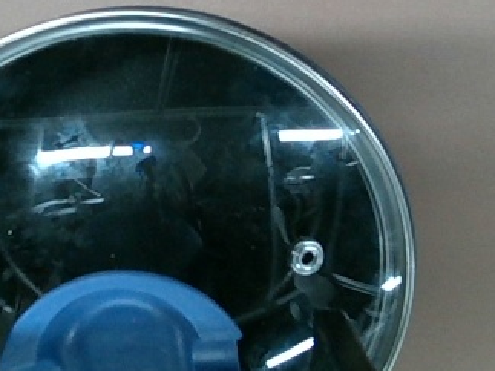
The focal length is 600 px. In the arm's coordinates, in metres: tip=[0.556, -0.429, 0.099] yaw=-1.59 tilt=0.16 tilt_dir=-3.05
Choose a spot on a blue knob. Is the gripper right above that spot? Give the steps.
Blue knob: pixel (123, 364)
Spot straight below the gripper: (149, 323)
Error right in the image ~ -0.005 m
Error up in the image ~ 0.006 m, ignoring height (the point only appears below the landing spot because of the viewpoint)
Image right, in the arm's axes = (cos(yaw), sin(yaw)) = (cos(-1.59), sin(-1.59)) = (-0.019, -1.000)
Image up, in the arm's axes = (-sin(yaw), cos(yaw)) = (1.000, -0.019)
Move = error right * image right + error up * image up = -0.005 * (-0.019, -1.000) + 0.006 * (1.000, -0.019) = (0.006, 0.005) m
Goal = tip + move = (0.556, -0.429) + (0.006, 0.005) = (0.562, -0.424) m
Distance to move = sqrt(0.006**2 + 0.005**2) = 0.008 m
Lined up (within 0.02 m)? 0.008 < 0.02, so yes
